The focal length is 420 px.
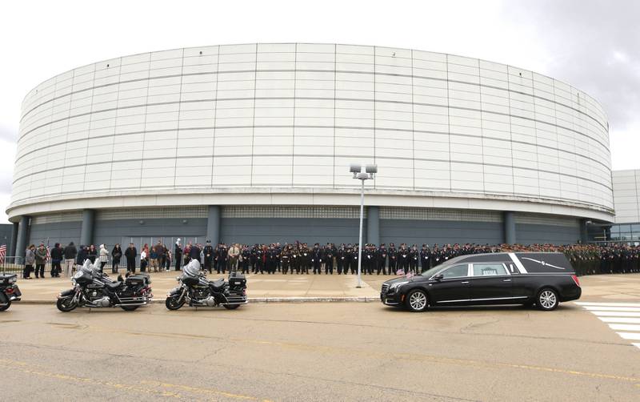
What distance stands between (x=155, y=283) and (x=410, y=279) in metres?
12.0

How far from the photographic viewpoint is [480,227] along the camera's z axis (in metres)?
31.1

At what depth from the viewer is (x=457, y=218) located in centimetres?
3078

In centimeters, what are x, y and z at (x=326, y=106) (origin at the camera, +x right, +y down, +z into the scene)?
(43, -682, 2989)

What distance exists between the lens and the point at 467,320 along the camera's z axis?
10.1 m

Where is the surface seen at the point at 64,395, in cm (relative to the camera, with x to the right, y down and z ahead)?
(-297, 226, 482)

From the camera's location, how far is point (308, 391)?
500 cm

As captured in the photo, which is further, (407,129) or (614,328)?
(407,129)

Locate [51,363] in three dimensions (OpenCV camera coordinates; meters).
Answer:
(-4.02, 2.44, 6.22)

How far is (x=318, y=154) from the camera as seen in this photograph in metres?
29.2

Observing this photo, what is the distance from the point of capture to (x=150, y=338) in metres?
8.16

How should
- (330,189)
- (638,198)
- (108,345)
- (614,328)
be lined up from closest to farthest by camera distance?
(108,345) < (614,328) < (330,189) < (638,198)

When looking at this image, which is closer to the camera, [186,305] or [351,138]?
[186,305]

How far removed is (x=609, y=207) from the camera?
39.1 m

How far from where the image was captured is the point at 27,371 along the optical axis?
582cm

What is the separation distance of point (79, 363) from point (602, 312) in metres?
12.4

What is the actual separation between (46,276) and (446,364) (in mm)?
24596

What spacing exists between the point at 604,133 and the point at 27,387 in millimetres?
48755

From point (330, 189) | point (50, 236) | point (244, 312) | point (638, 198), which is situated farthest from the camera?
point (638, 198)

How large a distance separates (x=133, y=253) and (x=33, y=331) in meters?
14.9

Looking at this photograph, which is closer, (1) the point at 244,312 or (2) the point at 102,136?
(1) the point at 244,312

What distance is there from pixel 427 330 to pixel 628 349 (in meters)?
3.50

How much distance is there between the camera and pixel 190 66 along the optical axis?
103 feet
